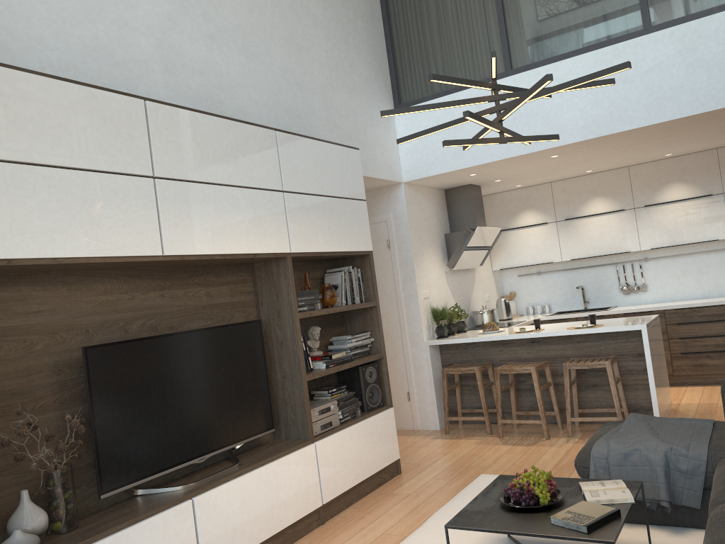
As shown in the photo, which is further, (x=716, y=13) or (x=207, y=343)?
(x=716, y=13)

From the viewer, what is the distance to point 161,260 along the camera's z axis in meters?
3.09

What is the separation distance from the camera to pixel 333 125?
5.17 meters

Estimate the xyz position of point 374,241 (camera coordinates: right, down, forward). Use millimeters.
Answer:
(124, -301, 6281)

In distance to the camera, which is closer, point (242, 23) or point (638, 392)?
point (242, 23)

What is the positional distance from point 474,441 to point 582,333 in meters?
1.29

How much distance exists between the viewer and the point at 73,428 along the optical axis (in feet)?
8.68

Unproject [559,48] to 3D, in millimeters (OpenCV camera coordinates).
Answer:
(1666, -1887, 5304)

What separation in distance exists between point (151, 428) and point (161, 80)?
1978mm

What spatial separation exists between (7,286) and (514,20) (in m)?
4.58

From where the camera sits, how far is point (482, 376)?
597 centimetres

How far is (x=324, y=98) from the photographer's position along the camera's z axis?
5109 millimetres

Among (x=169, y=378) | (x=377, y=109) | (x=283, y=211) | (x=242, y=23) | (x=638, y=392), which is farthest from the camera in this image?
(x=377, y=109)

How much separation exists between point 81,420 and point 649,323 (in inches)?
169

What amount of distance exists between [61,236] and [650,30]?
4.53m

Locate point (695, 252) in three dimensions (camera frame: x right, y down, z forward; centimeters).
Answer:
(365, -21, 687)

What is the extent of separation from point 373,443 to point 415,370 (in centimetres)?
174

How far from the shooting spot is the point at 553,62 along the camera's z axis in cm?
531

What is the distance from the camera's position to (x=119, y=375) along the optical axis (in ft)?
9.86

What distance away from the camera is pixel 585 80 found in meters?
2.62

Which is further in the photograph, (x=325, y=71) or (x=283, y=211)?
(x=325, y=71)

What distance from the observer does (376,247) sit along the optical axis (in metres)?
6.27

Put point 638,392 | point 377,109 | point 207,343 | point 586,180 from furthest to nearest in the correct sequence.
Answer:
1. point 586,180
2. point 377,109
3. point 638,392
4. point 207,343
